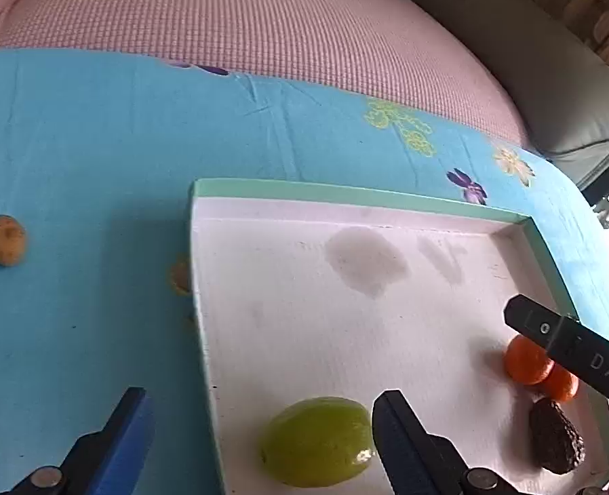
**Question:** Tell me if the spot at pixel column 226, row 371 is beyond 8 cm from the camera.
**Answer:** Yes.

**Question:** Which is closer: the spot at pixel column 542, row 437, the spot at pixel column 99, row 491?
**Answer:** The spot at pixel column 99, row 491.

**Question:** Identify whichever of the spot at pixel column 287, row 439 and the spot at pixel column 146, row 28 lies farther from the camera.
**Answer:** The spot at pixel column 146, row 28.

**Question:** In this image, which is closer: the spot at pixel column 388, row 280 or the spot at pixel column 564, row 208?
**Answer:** The spot at pixel column 388, row 280 is nearer.

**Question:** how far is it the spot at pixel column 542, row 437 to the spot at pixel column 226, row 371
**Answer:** Roughly 20.7 cm in a straight line.

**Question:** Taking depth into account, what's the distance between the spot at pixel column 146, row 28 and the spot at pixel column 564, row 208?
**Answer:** 51.0 cm or so.

